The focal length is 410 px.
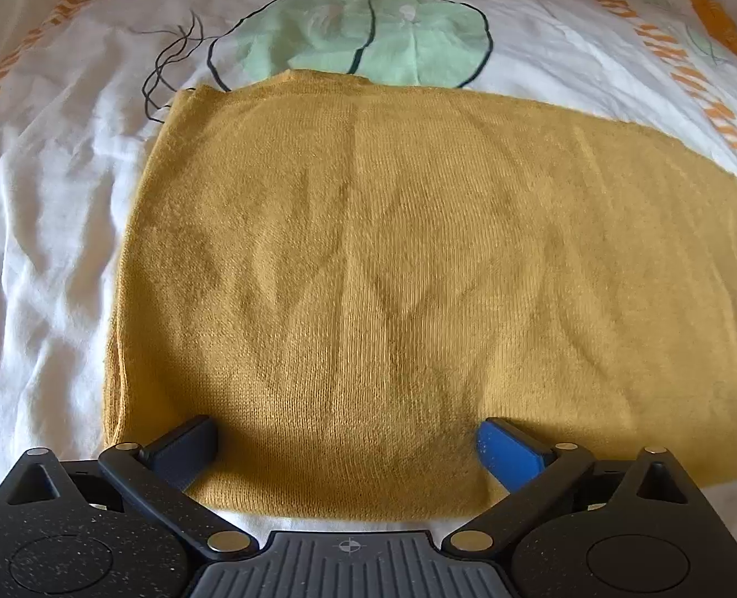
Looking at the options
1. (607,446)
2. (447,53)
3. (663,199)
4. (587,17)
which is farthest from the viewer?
(587,17)

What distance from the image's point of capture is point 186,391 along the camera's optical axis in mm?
135

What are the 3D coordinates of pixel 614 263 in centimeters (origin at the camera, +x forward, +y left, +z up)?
(16.6, -11.4, 1.8)

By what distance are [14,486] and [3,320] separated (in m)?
0.131

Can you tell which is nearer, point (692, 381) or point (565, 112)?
point (692, 381)

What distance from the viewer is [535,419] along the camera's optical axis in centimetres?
13.6

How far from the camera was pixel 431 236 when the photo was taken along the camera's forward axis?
0.165 meters

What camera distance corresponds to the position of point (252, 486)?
123 millimetres

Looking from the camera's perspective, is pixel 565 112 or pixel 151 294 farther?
pixel 565 112

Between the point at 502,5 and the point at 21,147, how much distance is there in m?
0.462

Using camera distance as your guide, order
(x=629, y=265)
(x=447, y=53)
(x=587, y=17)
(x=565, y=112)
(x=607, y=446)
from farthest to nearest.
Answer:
(x=587, y=17) → (x=447, y=53) → (x=565, y=112) → (x=629, y=265) → (x=607, y=446)

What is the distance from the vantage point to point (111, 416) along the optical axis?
0.403ft

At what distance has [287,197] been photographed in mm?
171

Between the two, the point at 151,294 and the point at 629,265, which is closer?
the point at 151,294

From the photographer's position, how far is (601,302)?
0.521 feet

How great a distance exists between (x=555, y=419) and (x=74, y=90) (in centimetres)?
37.7

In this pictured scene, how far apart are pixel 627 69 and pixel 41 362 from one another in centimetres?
49.8

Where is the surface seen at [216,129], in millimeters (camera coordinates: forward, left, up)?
(197, 80, 92)

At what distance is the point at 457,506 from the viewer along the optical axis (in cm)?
12.9

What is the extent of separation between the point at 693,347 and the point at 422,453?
14.4cm

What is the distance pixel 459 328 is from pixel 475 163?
3.40 inches

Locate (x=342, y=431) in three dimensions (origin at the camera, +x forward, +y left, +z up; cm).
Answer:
(13.2, 0.8, -4.4)

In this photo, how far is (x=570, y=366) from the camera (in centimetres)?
14.6
